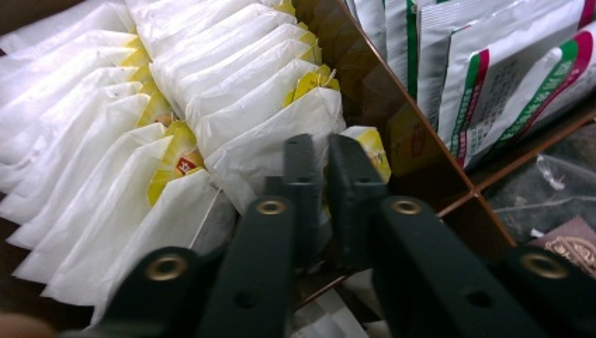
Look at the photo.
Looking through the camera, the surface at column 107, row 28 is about 4.3 inches away.
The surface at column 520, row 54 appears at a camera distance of 4.0 inches.
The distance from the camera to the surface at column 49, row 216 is 3.5 inches.
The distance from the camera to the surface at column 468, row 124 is 4.7 inches.
